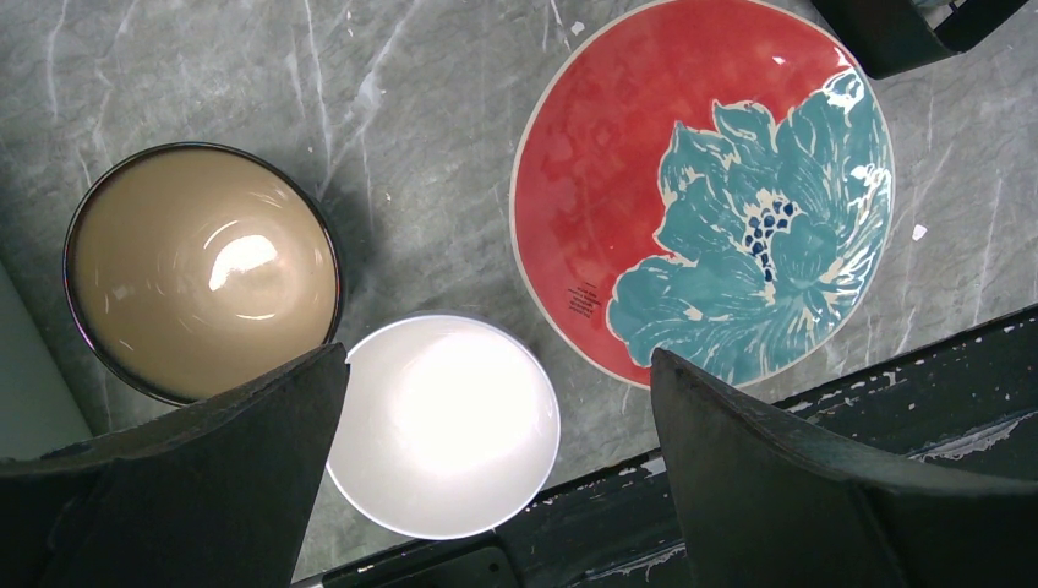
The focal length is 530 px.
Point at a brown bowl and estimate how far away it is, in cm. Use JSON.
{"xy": [203, 272], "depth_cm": 28.4}
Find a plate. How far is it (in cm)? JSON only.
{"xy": [704, 168], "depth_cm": 30.0}
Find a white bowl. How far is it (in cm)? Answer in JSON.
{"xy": [444, 446], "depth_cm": 30.7}
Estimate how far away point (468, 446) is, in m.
0.307
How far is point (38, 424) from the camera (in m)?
0.273
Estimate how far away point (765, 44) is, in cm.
28.2
